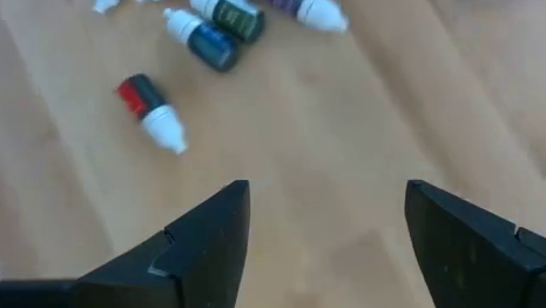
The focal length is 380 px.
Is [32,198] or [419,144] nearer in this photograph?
[419,144]

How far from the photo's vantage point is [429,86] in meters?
0.192

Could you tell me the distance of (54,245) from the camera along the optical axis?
0.231 metres

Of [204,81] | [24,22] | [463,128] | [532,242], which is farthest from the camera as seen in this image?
[24,22]

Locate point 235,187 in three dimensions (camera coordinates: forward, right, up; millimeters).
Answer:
(102, -10, -9)

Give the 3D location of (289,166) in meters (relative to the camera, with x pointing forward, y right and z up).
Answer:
(0.206, 0.009, -0.006)

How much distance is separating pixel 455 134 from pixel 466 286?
133mm

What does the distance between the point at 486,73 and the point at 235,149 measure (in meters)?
0.138

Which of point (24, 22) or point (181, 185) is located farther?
point (24, 22)

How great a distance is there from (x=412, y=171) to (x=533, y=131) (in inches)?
2.50

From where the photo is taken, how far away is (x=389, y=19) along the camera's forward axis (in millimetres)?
197

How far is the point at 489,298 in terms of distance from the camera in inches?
2.65

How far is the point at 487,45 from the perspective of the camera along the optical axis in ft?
0.614

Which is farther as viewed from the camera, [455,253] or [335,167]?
[335,167]

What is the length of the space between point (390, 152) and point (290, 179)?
0.054 metres

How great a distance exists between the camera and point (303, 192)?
0.669 feet

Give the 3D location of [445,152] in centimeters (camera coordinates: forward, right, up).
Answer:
(19.0, 8.9, 0.1)

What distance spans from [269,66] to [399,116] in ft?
0.247

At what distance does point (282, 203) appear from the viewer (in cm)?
20.6

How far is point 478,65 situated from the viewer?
188mm

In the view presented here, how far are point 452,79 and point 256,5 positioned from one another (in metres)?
0.113

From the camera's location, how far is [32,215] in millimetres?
235

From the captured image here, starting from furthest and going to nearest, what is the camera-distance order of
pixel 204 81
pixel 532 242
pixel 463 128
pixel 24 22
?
pixel 24 22, pixel 204 81, pixel 463 128, pixel 532 242
